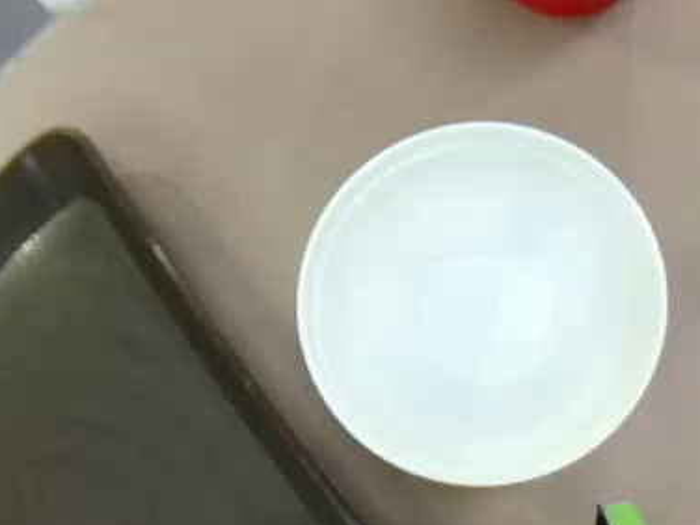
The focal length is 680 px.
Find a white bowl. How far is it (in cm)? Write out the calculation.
Location: (481, 304)
Endpoints: (296, 304), (667, 304)
Apparent size = 667 - 296 = 371 px
Real size ≈ 11.1 cm
Depth = focal length × real size / apparent size = 680 × 11.1 / 371 = 20.3 cm
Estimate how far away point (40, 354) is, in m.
0.268
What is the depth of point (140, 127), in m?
0.288
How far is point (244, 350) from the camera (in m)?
0.256
